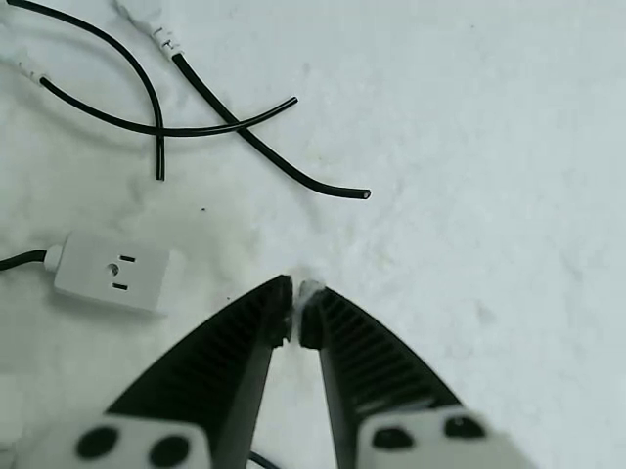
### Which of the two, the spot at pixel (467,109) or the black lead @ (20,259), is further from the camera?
My answer is the spot at pixel (467,109).

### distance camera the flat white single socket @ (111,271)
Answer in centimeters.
The depth is 18.5 cm.

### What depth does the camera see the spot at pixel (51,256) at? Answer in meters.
Depth: 0.188 m.

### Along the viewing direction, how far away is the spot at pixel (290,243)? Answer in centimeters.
20.9 cm from the camera.

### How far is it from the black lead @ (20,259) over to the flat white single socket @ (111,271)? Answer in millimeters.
My estimate is 48 mm.

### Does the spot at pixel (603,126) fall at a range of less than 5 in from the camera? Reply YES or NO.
NO.

